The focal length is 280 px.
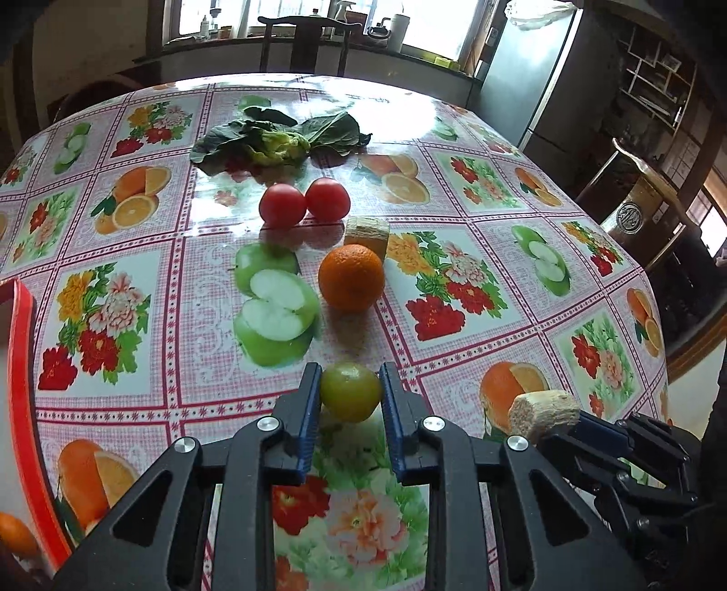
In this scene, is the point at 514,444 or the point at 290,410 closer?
the point at 514,444

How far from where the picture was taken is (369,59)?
3.393 ft

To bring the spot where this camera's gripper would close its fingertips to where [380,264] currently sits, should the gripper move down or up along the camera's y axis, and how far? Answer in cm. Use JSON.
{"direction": "up", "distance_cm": 5.2}

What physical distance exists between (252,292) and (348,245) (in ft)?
0.203

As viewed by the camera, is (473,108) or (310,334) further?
(473,108)

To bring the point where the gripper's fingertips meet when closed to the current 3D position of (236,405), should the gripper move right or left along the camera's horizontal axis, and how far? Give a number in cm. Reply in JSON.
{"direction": "left", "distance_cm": 5.3}

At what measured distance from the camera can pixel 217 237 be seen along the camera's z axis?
17.4 centimetres

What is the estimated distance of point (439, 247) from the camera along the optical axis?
0.698 feet

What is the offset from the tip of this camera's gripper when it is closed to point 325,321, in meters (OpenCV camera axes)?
(-0.013, -0.022, 0.024)

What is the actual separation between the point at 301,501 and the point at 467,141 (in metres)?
0.437

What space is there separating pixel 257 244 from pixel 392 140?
8.54 inches

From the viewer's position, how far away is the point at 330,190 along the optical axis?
0.185 m

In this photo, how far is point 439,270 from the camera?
19.8 cm

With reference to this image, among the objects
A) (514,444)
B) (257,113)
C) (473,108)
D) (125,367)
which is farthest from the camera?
(473,108)

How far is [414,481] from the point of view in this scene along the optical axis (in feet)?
0.216

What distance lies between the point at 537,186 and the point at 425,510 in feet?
1.411

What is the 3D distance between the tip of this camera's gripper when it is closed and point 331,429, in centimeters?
2.9

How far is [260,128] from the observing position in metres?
0.215

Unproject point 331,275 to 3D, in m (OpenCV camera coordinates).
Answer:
(-0.009, -0.012, 0.142)

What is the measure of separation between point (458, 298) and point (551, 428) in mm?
111

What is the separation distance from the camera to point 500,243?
23.2cm

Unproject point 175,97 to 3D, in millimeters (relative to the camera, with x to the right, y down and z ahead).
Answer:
(-220, -253, 233)

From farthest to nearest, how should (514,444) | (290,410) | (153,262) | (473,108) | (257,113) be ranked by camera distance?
(473,108) → (257,113) → (153,262) → (290,410) → (514,444)

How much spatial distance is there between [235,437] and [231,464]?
12mm

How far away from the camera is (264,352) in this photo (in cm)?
13.6

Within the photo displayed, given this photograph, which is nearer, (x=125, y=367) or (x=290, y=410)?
(x=290, y=410)

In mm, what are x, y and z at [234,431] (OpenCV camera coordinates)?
(-53, 61, 110)
